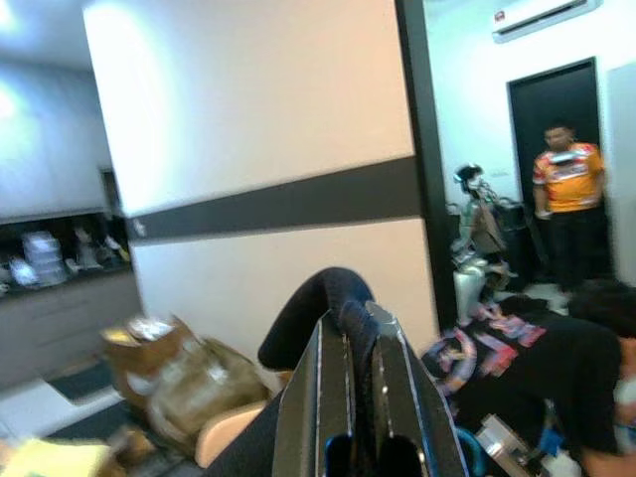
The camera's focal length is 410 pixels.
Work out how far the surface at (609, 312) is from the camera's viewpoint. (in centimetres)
82.1
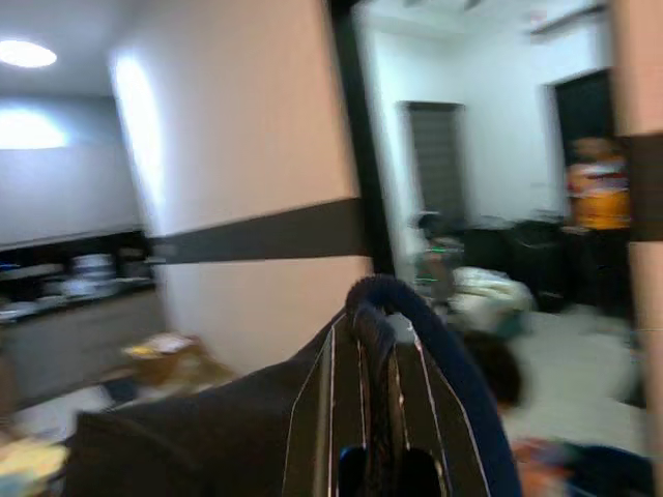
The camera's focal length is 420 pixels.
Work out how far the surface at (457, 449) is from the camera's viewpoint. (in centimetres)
6.6
